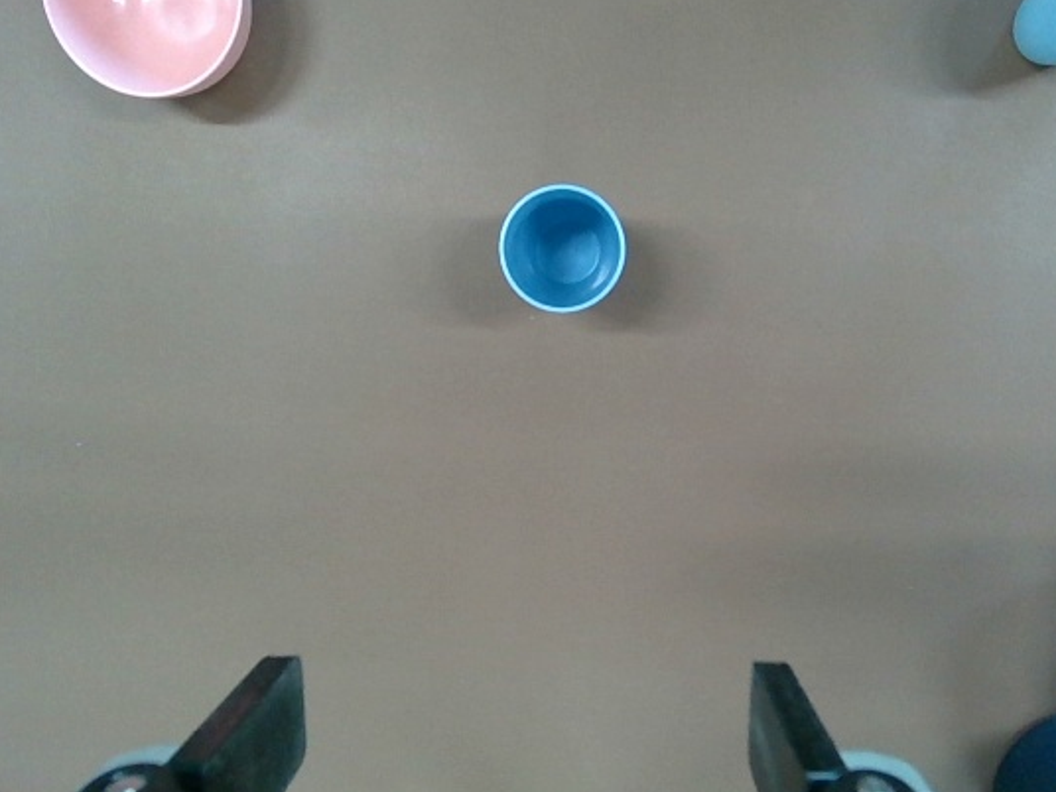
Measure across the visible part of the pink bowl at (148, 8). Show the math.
Physical span ~ 13.7 cm
Edges: (46, 12), (251, 12)
Apparent span = 251 - 46 = 205 px
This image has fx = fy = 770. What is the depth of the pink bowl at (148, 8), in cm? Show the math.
Distance = focal length * physical span / apparent span = 770 * 13.7 / 205 = 51.5 cm
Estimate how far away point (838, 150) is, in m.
0.560
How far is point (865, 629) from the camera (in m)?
0.630
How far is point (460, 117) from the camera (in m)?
0.563
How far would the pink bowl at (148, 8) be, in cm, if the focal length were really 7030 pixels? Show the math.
Distance = focal length * physical span / apparent span = 7030 * 13.7 / 205 = 469.8 cm
